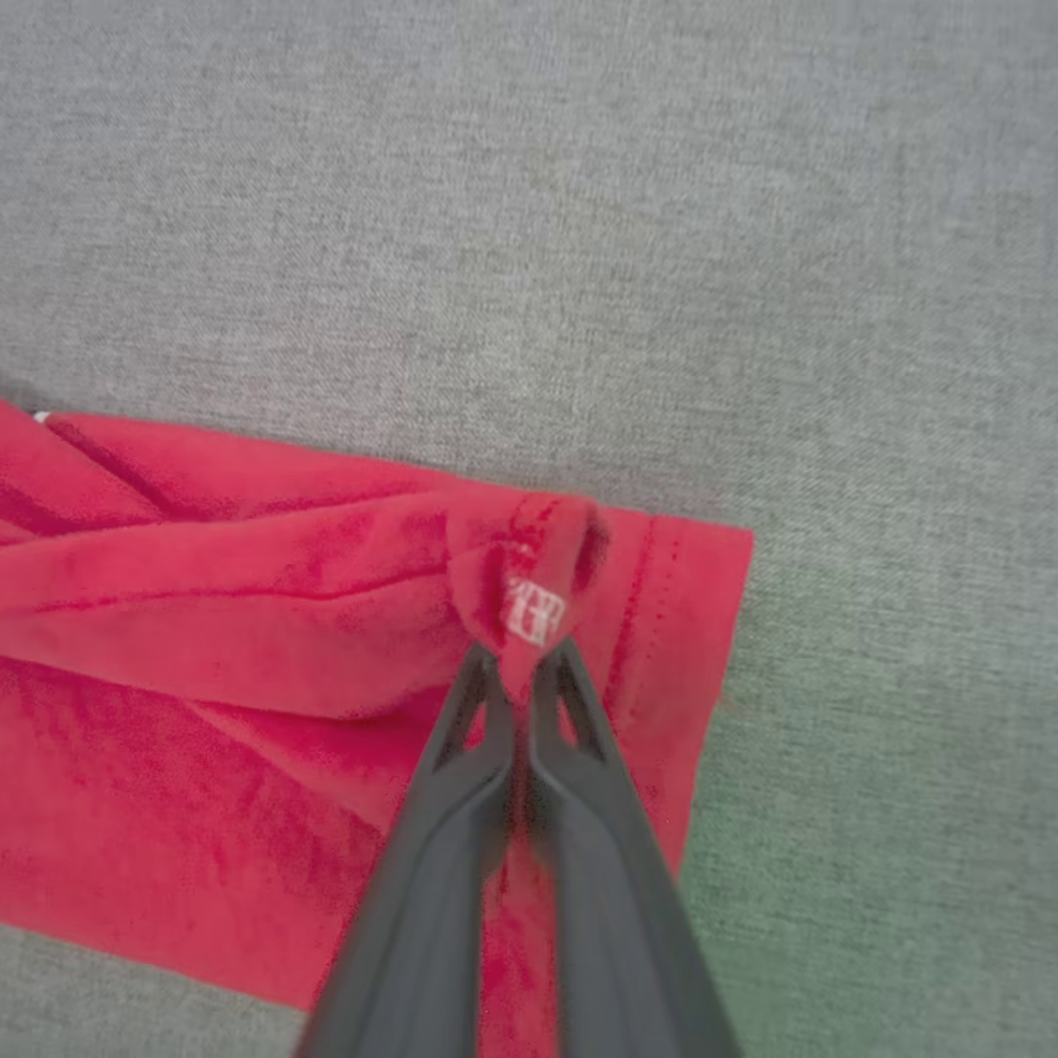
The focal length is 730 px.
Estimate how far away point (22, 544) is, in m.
0.135
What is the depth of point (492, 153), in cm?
16.2
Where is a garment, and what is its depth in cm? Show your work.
Location: (22, 659)
Opposite edges: (42, 932), (155, 423)
Apparent size = sqrt((155 - 42)^2 + (932 - 423)^2) = 521 px
True size: about 10.5 cm
Depth = focal length * true size / apparent size = 730 * 10.5 / 521 = 14.7 cm
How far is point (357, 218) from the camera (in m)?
0.162
